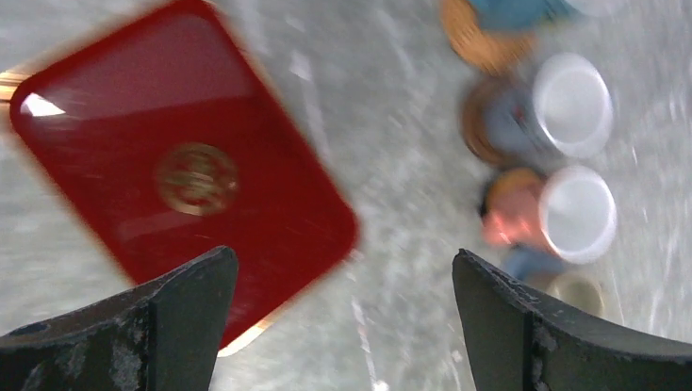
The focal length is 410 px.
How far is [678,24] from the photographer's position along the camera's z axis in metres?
0.446

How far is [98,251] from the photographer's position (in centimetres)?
30.6

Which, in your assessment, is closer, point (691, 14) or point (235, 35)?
point (235, 35)

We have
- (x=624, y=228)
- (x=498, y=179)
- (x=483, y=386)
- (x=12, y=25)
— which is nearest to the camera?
(x=483, y=386)

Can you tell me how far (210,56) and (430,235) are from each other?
23.9cm

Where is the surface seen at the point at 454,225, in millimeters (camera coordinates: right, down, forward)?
(103, 28, 379)

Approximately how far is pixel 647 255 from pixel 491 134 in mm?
249

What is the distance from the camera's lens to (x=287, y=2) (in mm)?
340

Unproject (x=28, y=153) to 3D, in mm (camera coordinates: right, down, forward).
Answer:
(-225, -30, 295)

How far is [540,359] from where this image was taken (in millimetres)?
75

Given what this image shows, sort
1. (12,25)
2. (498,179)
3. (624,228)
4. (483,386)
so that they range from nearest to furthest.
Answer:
(483,386) < (12,25) < (498,179) < (624,228)

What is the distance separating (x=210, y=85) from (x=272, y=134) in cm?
6.0

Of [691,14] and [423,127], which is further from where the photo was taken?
[691,14]

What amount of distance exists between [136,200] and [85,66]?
0.103 m

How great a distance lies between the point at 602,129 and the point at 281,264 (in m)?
0.275

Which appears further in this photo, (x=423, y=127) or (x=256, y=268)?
(x=423, y=127)

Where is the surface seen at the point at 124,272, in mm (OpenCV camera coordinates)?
(-166, 58, 307)

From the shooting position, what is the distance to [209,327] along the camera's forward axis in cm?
12.4

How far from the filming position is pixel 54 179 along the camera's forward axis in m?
0.298

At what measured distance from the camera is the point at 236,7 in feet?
1.083

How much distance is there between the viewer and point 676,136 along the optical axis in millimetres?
446

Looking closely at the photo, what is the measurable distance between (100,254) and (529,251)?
377 millimetres

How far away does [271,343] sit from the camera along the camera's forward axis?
0.337 meters
